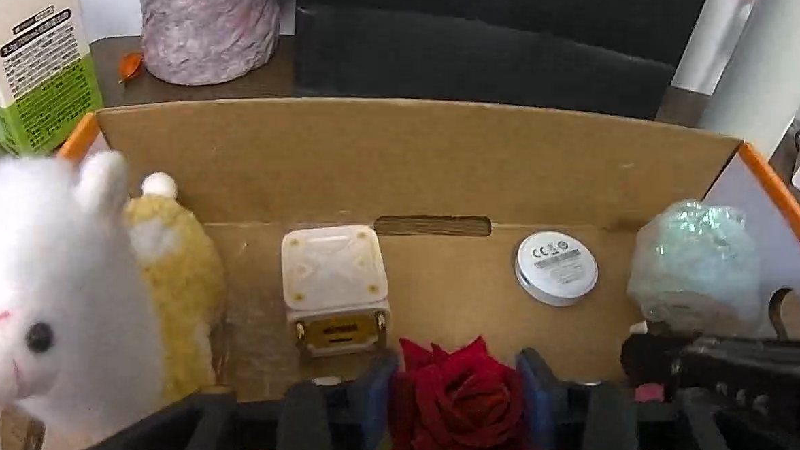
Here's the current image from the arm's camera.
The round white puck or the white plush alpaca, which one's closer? The white plush alpaca.
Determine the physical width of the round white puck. 4.1 cm.
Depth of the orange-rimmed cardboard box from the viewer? 22.9 cm.
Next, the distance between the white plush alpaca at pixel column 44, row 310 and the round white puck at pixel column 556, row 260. 20.6 cm.
